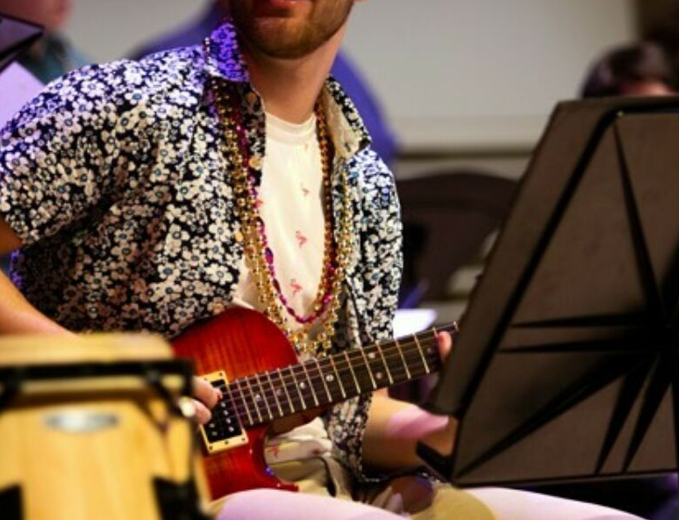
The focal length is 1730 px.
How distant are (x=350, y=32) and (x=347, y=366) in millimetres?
3643

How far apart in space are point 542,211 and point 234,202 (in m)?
0.90

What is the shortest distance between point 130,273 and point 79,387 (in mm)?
1058

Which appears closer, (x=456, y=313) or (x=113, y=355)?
(x=113, y=355)

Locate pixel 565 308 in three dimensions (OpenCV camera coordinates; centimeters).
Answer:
(33, 7, 252)

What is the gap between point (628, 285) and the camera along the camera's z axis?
2577mm

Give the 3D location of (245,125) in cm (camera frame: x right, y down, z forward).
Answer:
(-18, -25, 323)

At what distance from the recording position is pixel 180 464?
85.2 inches

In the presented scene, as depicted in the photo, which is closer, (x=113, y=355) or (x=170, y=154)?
(x=113, y=355)

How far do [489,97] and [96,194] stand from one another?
3861mm

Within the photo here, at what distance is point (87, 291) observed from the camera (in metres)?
3.09

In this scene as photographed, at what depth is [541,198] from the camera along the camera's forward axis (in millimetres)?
2400

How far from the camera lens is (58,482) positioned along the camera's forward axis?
202 cm

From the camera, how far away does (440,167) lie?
656 cm

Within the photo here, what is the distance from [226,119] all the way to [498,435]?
3.03 feet

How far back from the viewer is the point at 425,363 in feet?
10.2

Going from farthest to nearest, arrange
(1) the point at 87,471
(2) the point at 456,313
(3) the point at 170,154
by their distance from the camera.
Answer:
(2) the point at 456,313 → (3) the point at 170,154 → (1) the point at 87,471

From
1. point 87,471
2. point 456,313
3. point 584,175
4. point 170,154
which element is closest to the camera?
point 87,471

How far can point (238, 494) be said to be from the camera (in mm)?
2915

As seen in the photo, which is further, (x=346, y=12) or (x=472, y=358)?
(x=346, y=12)

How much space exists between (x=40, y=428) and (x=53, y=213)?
1.03 meters

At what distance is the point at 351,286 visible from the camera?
328cm

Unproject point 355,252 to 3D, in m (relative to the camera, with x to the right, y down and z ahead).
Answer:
(0.03, -0.01, 3.31)
